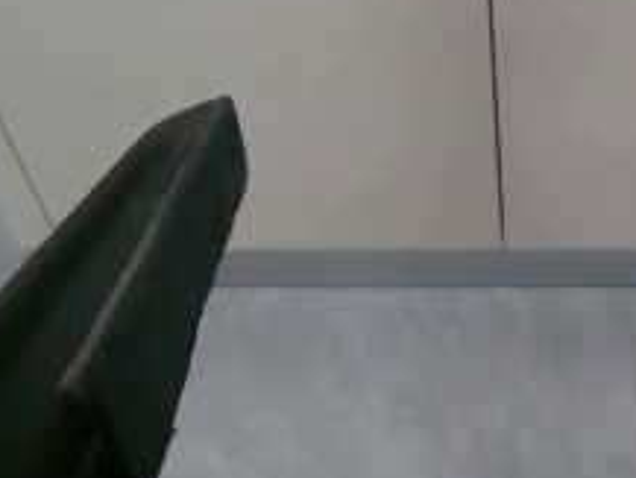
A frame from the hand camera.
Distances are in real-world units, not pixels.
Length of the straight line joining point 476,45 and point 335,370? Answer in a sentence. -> Point 476,45 and point 335,370 are 38.8 centimetres apart.
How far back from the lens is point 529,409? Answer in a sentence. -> The camera is separated from point 529,409 by 90.3 centimetres.
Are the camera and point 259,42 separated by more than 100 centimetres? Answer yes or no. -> No.
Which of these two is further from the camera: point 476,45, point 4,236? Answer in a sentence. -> For point 476,45 versus point 4,236, the deeper object is point 4,236.
